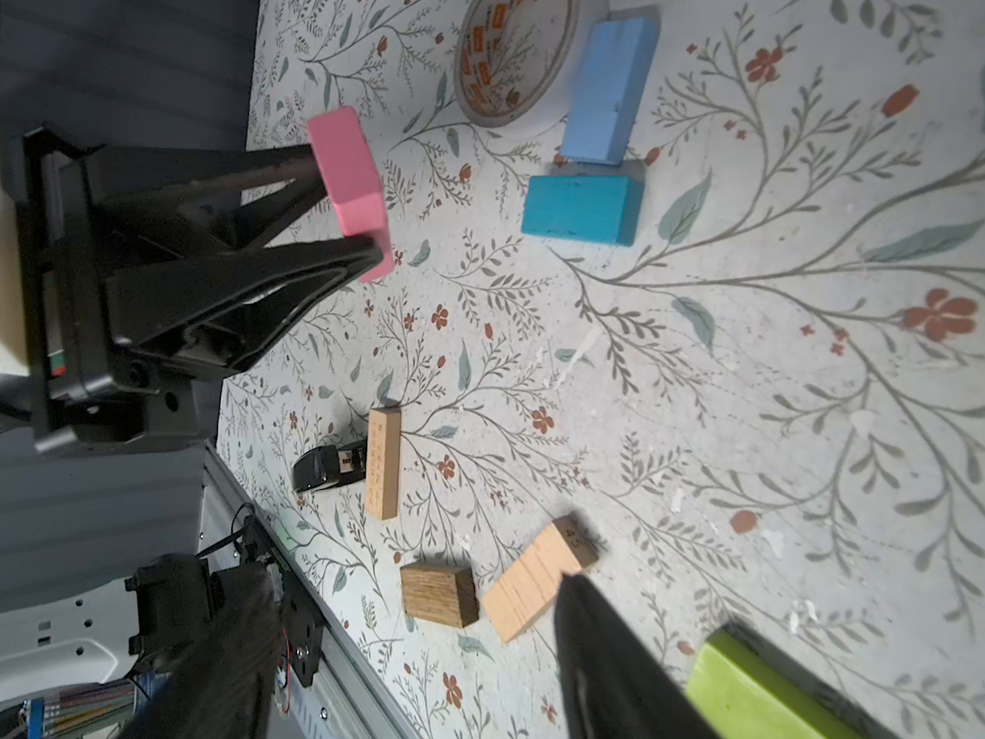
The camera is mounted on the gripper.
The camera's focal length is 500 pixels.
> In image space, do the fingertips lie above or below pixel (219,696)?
In the photo, the fingertips are above pixel (219,696).
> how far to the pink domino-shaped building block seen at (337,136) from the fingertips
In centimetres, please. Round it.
I estimate 11 cm.
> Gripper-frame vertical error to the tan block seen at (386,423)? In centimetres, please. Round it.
In the gripper frame, the vertical correction needed to align with the tan block seen at (386,423) is 15 cm down.
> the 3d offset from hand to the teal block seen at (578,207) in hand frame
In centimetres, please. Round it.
I'd say 8 cm right, 2 cm up and 18 cm forward.
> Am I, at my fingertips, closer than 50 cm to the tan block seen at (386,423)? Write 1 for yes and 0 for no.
1
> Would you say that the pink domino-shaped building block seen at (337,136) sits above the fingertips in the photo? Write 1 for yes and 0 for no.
1.
